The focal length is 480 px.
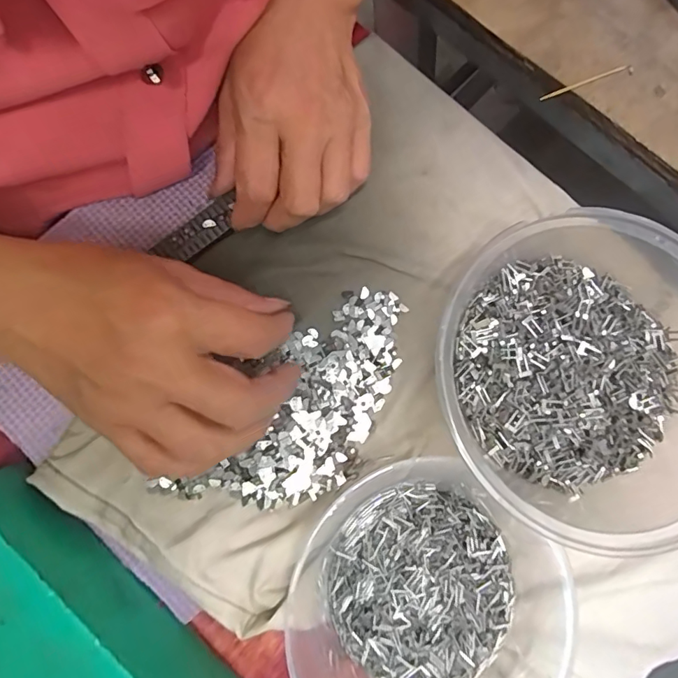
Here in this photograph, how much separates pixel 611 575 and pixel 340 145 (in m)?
0.265

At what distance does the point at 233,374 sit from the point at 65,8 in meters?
0.158

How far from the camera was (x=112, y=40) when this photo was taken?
0.201m

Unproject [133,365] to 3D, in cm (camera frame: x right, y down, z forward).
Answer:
(-7.7, 0.8, 19.9)

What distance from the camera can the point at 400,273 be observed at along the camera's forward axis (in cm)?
26.9

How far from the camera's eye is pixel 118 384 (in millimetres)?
204

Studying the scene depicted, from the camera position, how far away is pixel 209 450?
0.214m

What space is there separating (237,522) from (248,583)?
0.028 m

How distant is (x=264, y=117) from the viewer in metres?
0.212

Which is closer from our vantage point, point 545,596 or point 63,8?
point 63,8

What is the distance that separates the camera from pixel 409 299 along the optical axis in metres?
0.268

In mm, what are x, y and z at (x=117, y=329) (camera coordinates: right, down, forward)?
(-83, -6, 197)

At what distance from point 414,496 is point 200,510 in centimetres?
10.6

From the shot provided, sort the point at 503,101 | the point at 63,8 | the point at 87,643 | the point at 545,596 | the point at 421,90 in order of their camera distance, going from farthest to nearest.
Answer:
the point at 503,101
the point at 421,90
the point at 545,596
the point at 87,643
the point at 63,8

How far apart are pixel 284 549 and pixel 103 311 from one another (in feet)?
0.454

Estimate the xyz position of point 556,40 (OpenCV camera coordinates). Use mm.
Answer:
(129, -178, 254)

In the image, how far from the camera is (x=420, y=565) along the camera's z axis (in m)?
0.242

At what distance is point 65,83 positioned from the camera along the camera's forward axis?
0.226 m

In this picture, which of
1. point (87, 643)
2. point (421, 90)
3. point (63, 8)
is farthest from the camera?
point (421, 90)

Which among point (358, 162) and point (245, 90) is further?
point (358, 162)

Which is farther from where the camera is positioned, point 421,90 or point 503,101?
point 503,101

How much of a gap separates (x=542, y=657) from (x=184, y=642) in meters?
0.175

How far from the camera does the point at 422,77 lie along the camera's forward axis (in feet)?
0.955
